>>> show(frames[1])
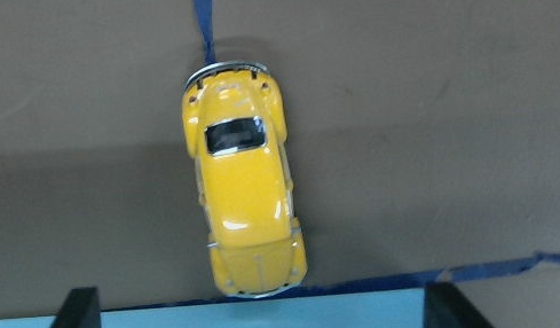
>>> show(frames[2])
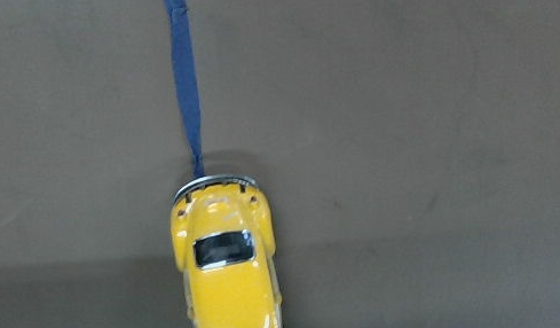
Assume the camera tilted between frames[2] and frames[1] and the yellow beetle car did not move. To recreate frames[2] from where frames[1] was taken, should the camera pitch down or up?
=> Up.
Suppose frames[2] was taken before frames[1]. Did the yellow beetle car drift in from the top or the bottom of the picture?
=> The bottom.
